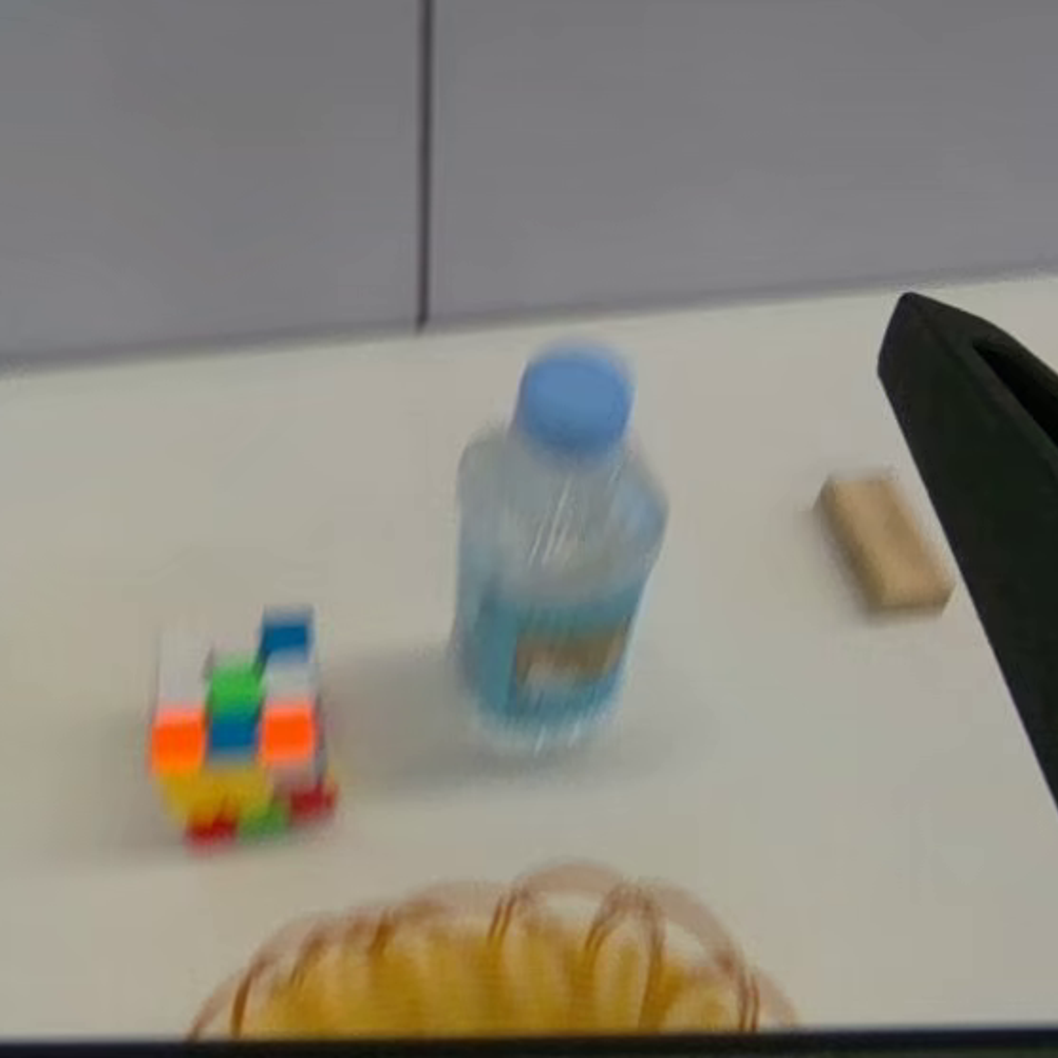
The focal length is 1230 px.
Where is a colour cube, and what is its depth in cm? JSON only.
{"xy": [236, 722], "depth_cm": 41.5}
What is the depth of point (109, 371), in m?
0.619
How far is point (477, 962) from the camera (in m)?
0.381
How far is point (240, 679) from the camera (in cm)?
42.7
